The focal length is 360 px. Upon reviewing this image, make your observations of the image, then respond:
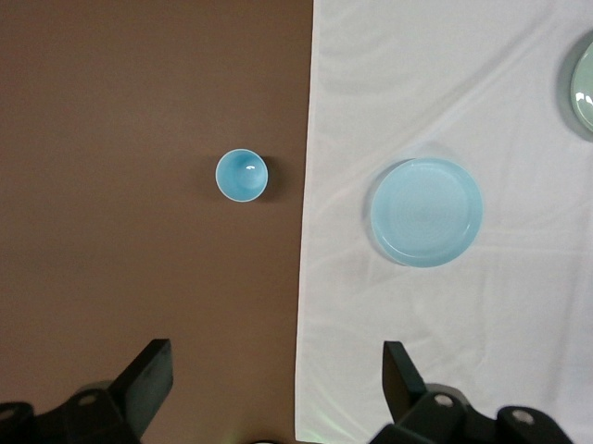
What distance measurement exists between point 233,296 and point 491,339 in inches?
18.44

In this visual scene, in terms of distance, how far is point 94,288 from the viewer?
63.7 cm

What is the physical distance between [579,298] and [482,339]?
18.2 cm

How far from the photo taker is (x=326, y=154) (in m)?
0.593

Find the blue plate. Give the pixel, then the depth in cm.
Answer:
[427,212], 60.2 cm

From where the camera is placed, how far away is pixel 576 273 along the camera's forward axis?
62.0 cm

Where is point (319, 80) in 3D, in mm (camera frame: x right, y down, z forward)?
(32, -233, 574)

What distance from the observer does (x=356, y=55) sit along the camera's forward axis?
1.856 feet

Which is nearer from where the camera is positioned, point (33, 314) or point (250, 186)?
point (250, 186)

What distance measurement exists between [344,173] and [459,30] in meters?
0.284

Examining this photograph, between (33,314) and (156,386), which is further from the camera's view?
(33,314)

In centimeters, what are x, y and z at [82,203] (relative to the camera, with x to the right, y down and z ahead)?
(-37.2, -4.0, 61.3)

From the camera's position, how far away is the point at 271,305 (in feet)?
2.094

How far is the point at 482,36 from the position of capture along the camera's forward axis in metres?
0.558

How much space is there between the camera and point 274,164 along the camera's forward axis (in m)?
0.598

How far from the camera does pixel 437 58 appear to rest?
564 mm

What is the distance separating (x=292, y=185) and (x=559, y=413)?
651 millimetres
